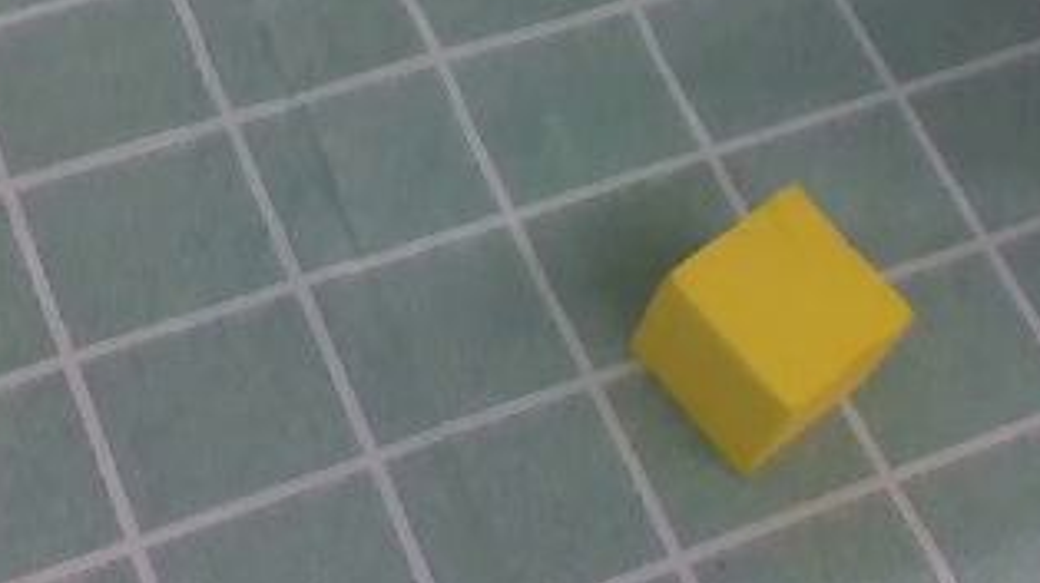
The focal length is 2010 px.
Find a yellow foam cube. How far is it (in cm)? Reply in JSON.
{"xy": [763, 332], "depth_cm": 38.6}
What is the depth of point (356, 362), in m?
0.411
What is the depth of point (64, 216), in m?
0.419
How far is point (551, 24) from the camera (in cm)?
46.3
